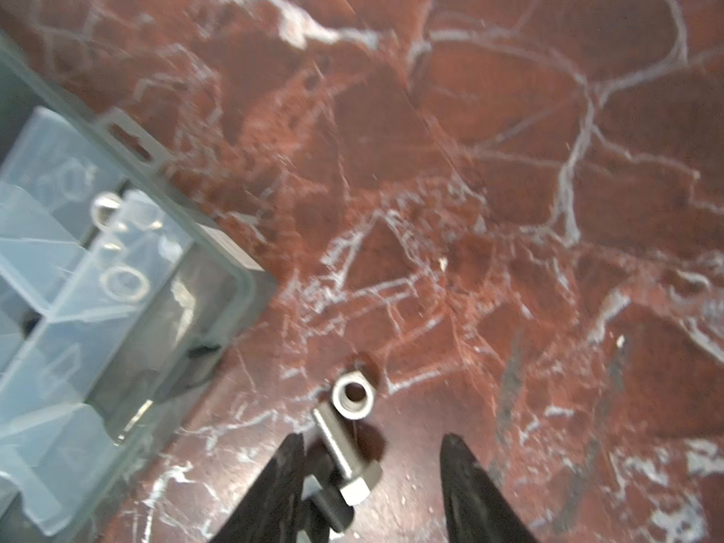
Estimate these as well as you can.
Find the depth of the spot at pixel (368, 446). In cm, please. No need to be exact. Approx. 18 centimetres.
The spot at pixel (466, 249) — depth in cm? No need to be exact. Approx. 18 centimetres.
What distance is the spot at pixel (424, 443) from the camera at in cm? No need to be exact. Approx. 18 centimetres.
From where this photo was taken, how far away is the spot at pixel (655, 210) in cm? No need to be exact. Approx. 16 centimetres.
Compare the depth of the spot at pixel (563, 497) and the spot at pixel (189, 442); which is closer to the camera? The spot at pixel (563, 497).
